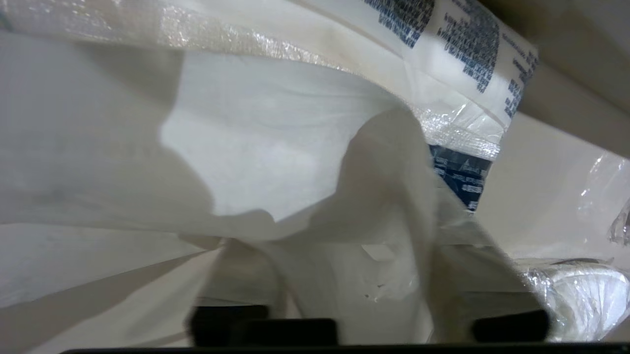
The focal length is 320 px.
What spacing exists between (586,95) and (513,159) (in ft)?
0.225

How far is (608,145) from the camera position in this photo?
26.2cm

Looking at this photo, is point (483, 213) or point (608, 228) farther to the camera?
point (608, 228)

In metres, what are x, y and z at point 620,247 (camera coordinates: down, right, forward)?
(0.078, 0.367, 0.376)

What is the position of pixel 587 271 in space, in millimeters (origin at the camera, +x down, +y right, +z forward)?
(86, 266, 305)

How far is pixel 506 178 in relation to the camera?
22.2 centimetres

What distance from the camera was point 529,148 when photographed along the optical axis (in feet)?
0.716

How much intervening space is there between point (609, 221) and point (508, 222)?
0.178 meters

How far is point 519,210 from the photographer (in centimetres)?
24.8

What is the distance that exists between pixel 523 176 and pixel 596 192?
12.5 cm

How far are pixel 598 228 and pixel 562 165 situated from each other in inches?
5.71

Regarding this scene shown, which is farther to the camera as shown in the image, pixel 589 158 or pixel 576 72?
pixel 589 158

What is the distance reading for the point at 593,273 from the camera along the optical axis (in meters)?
0.308

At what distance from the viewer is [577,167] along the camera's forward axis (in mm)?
257

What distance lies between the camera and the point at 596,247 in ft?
1.127

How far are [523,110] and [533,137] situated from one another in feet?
0.092

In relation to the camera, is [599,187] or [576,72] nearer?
[576,72]

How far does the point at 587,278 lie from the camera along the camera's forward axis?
0.303 m

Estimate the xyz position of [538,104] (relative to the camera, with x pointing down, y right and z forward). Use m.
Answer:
(-0.050, 0.144, 0.202)

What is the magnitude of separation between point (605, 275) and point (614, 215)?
0.063m

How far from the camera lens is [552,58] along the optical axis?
18.1 cm
